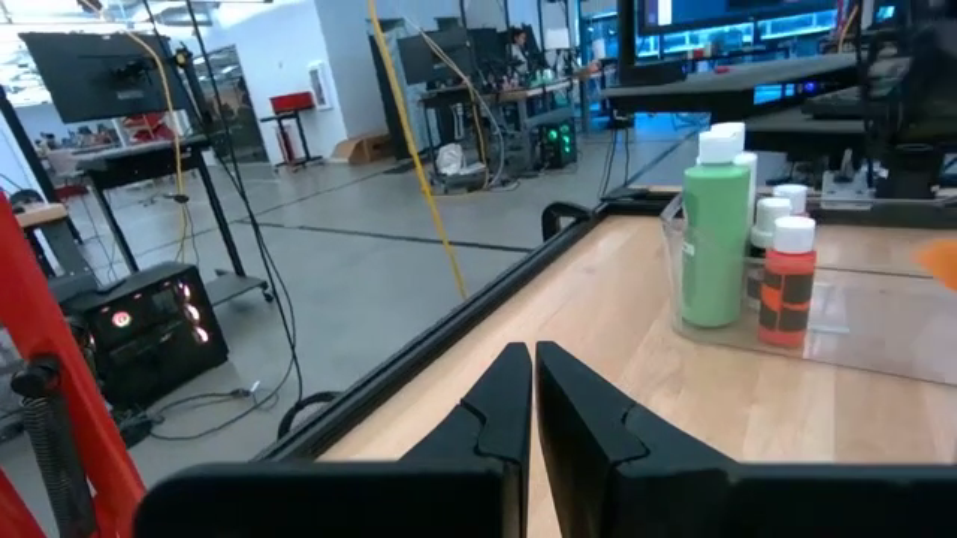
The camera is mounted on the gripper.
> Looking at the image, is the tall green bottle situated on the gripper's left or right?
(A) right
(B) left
(A)
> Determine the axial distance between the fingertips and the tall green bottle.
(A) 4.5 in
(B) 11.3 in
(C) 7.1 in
(B)
